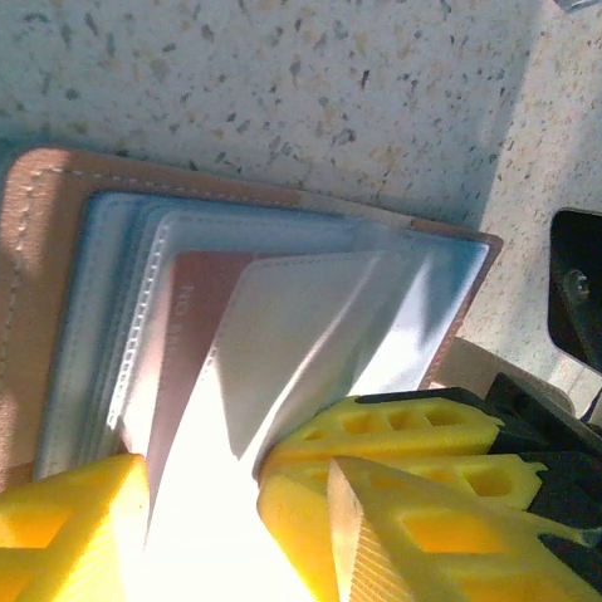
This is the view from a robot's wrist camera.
- forward TCP travel left to the dull red card at pixel 194,316: 11 millimeters
- Euclidean distance to the card holder at pixel 10,316 from fingertips: 51 millimeters
- lateral move to align with the dull red card at pixel 194,316: left by 8 millimeters
